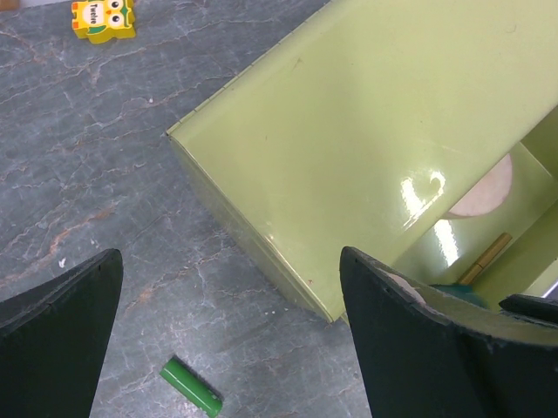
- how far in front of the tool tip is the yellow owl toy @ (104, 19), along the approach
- I'd say 37 centimeters.
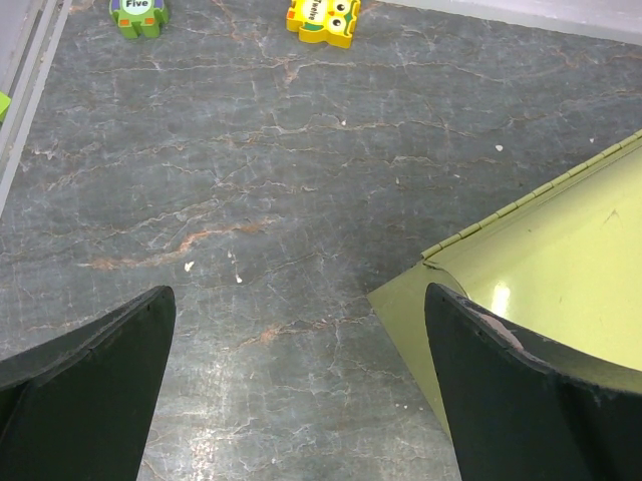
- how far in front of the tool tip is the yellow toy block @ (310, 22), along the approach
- I'd say 37 centimeters.
